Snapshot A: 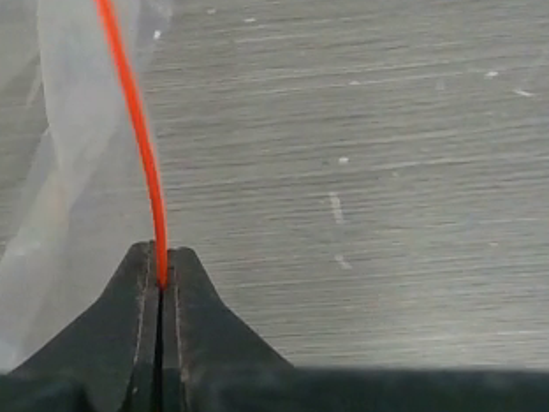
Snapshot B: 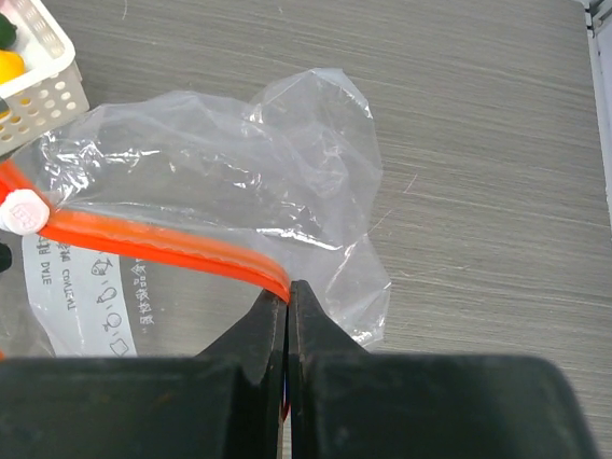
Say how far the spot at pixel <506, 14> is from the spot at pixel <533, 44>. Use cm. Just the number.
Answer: 5.2
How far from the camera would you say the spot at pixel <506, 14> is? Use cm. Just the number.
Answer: 54.6
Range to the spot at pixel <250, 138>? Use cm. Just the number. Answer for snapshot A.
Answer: 36.0
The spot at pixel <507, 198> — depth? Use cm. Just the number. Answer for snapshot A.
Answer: 35.5
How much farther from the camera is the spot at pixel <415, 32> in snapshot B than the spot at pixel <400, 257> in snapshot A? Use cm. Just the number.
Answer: 15.6
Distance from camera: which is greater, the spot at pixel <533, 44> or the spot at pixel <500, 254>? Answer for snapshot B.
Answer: spot at pixel <533, 44>
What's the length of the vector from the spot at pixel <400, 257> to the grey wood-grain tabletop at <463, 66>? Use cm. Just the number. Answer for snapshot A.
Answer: 10.5
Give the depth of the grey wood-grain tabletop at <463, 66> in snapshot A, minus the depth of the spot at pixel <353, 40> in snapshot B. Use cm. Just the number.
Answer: -11.6
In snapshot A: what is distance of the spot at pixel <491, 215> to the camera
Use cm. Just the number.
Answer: 35.4
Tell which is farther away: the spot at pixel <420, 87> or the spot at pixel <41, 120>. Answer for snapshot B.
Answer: spot at pixel <420, 87>
